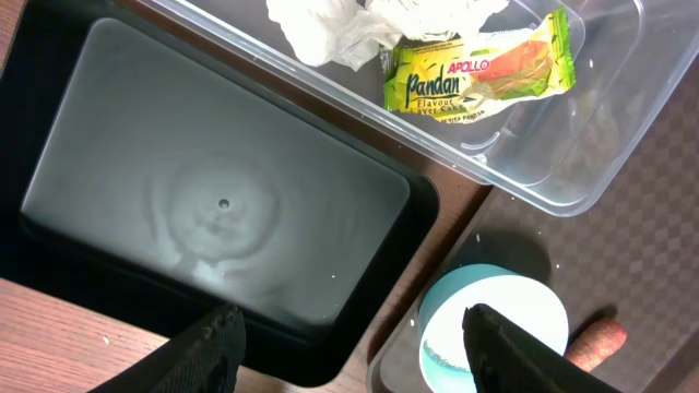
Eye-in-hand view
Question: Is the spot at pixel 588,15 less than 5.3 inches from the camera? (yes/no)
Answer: No.

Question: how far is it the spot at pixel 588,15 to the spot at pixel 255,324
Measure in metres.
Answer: 0.347 metres.

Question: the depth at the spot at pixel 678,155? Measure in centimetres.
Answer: 30.1 centimetres.

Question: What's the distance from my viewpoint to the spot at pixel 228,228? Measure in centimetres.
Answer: 27.4 centimetres.

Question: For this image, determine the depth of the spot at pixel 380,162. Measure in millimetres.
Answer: 273 millimetres.

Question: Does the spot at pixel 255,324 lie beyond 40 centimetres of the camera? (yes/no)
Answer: No.

